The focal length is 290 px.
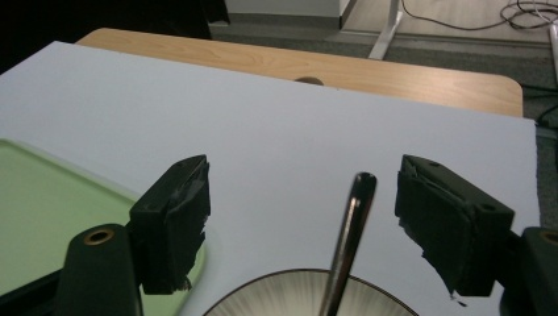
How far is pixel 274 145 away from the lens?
311 mm

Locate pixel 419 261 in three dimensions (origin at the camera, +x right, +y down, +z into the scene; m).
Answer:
(0.107, 0.079, 0.217)

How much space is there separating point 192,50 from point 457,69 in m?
1.261

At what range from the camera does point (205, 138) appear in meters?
0.333

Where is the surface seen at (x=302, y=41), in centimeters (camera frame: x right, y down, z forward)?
(13.3, -65.4, 160.8)

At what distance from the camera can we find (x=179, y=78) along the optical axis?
422mm

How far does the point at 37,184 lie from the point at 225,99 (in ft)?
0.781

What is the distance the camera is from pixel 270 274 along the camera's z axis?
19.5 centimetres

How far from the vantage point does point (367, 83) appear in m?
0.378

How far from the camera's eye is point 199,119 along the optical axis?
14.06 inches

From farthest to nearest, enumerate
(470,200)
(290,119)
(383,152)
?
(290,119), (383,152), (470,200)

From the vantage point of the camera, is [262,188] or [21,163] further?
[21,163]

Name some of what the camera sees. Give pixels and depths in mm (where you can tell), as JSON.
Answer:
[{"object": "spoon handle", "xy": [348, 237]}, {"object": "bowl", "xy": [288, 296], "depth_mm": 193}]

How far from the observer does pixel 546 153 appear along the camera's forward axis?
3.297ft

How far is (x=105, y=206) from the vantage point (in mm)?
291

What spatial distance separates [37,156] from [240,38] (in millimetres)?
1557

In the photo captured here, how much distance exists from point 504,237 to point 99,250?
0.296ft

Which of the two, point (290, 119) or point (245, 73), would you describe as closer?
point (290, 119)
